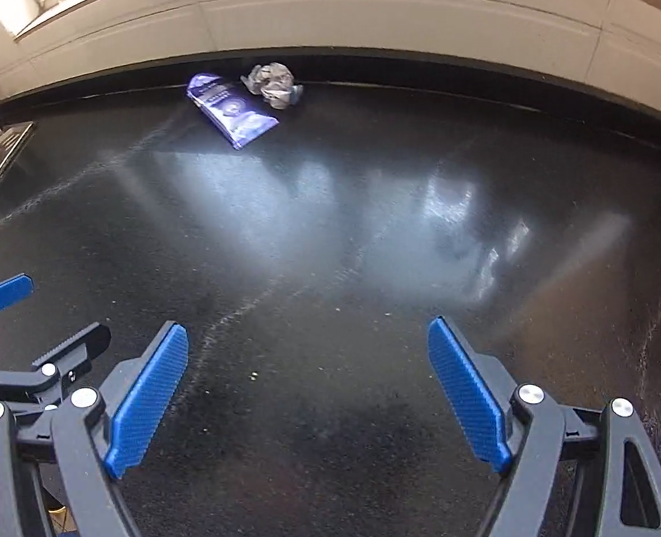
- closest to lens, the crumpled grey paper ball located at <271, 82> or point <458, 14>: point <458, 14>
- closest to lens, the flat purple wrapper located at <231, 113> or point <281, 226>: point <281, 226>
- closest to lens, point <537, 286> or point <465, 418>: point <465, 418>
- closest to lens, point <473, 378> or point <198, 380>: point <473, 378>
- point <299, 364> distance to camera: 0.241 m
